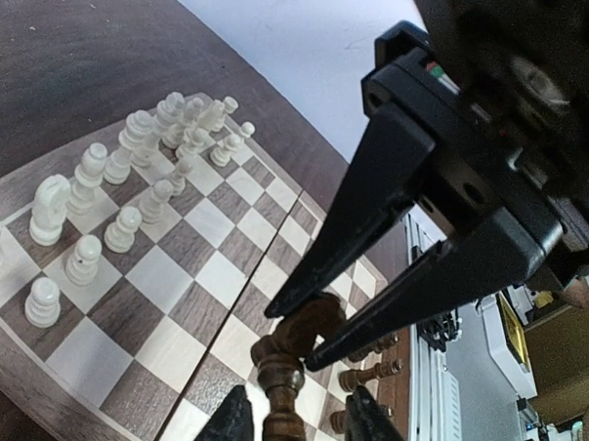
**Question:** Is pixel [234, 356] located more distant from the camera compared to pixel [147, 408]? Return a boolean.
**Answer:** True

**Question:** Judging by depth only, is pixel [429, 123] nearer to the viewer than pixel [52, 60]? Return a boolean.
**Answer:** True

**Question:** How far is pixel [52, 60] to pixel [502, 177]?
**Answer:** 32.6 cm.

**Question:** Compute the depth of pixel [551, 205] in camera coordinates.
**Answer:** 7.2 cm.

